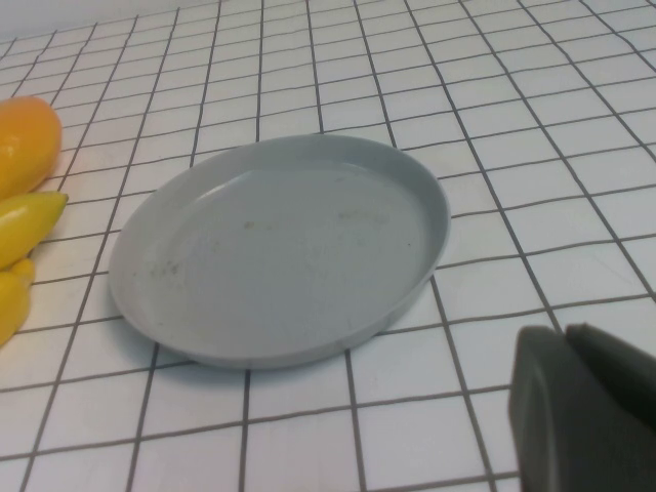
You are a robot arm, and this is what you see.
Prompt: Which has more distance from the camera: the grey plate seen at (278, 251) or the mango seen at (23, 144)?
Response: the mango

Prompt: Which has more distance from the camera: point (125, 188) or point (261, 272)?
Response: point (125, 188)

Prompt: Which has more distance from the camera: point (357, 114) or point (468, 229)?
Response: point (357, 114)

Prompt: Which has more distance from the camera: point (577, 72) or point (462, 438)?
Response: point (577, 72)

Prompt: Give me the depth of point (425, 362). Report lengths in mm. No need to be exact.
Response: 286 mm

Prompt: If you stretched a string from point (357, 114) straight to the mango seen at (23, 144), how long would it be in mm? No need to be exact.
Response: 235 mm

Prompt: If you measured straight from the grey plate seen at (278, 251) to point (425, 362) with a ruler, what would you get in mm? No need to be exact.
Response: 116 mm

